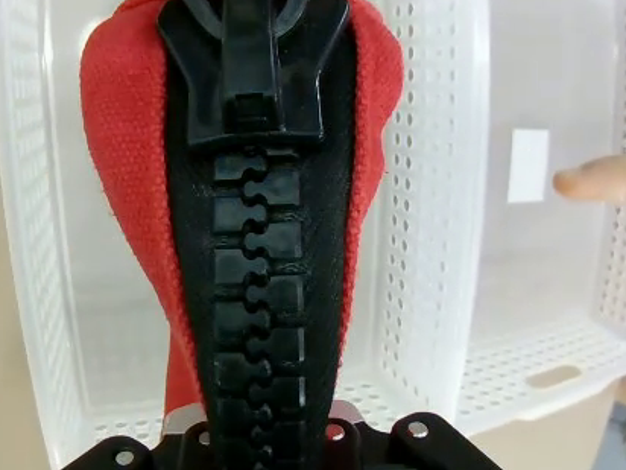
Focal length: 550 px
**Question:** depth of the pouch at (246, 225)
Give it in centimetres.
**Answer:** 7 cm

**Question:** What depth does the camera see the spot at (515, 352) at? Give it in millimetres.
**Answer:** 386 mm

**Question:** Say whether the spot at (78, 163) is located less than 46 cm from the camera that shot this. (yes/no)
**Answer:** yes

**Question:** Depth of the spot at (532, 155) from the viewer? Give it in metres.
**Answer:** 0.37 m

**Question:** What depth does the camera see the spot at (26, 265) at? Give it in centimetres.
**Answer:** 20 cm

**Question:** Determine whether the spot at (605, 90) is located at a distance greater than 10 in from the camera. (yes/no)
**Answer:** yes

